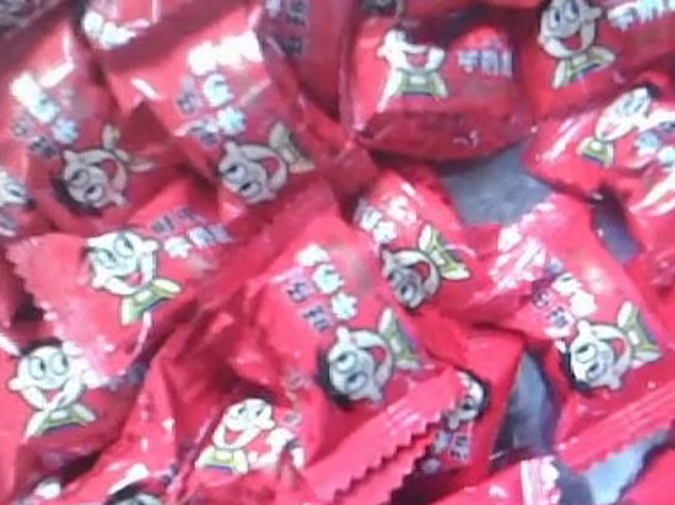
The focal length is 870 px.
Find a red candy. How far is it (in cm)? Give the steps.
Pixel: (429, 101)
Edge pixels: (350, 85), (522, 94)
Span in the image = sqrt((522 - 350)^2 + (94 - 85)^2) = 172 px
Physical span: about 3.0 cm
Depth = focal length * physical span / span in the image = 870 * 3.0 / 172 = 15.2 cm
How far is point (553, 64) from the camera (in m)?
0.15
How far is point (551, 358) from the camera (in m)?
0.14
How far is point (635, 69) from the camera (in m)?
0.15
